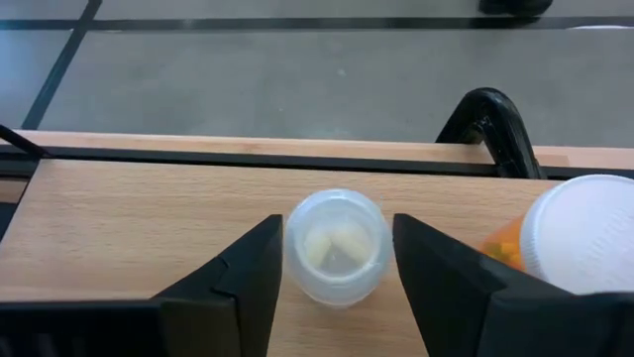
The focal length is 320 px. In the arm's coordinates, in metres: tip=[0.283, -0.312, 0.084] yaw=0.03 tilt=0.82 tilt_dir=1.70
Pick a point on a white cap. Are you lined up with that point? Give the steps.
White cap: at (584, 233)
Going straight down, the gripper lands at: (346, 232)
Gap right in the image ~ 0.062 m
Gap up in the image ~ -0.008 m
Image right, in the arm's axes = (cos(yaw), sin(yaw)) = (cos(0.03), sin(0.03)) = (1.000, 0.030)
Image up, in the arm's axes = (-sin(yaw), cos(yaw)) = (-0.030, 1.000)
Move = gap right * image right + gap up * image up = 0.062 * (1.000, 0.030) + (-0.008) * (-0.030, 1.000) = (0.062, -0.006) m
Target = tip + move = (0.283, -0.312) + (0.062, -0.006) = (0.345, -0.318) m
Length of the move = sqrt(0.062**2 + (-0.006)**2) = 0.062 m
Lined up (within 0.02 m)? 0.062 >= 0.02, so no
